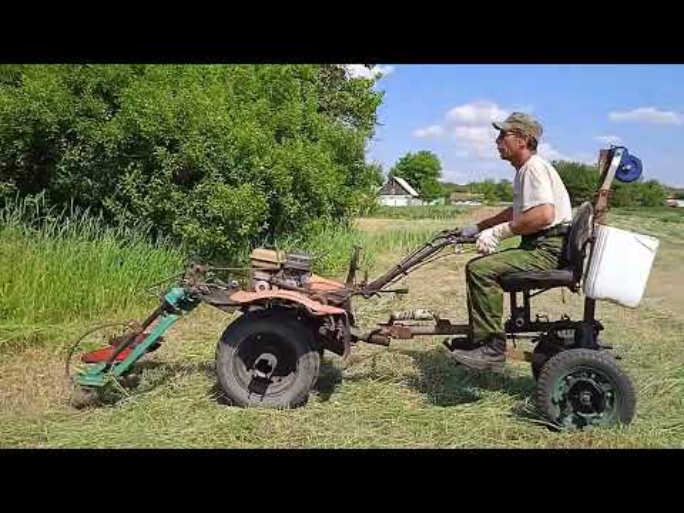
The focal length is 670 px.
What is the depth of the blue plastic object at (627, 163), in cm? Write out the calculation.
Edge pixels: (626, 148), (626, 183)
Real size ≈ 23.9 cm
Size in pixels = 183 - 148 = 35 px
Depth = focal length × real size / size in pixels = 670 × 23.9 / 35 = 457.5 cm
